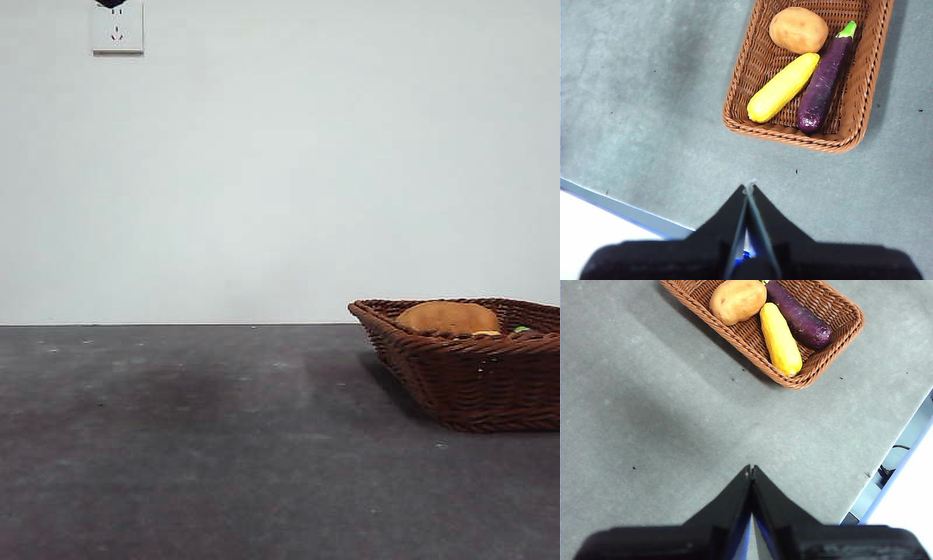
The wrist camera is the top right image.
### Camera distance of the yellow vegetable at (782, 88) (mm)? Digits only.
370

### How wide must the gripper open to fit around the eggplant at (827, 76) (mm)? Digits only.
33

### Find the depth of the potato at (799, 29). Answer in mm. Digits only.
367

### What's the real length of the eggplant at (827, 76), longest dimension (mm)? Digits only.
163

